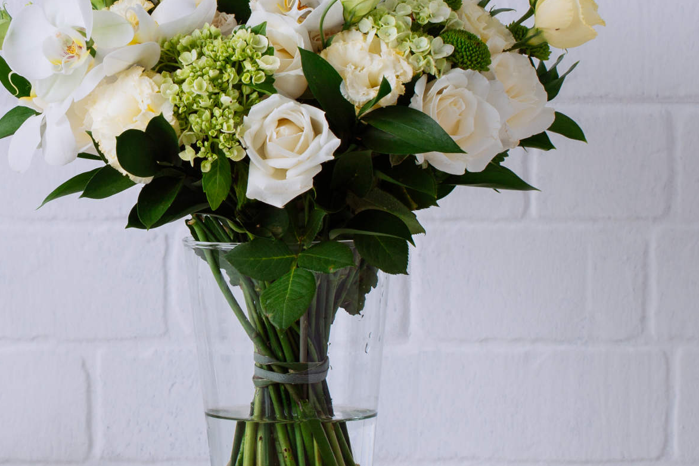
viewer distance to the green hydrangea at (x=214, y=87): 1048 mm
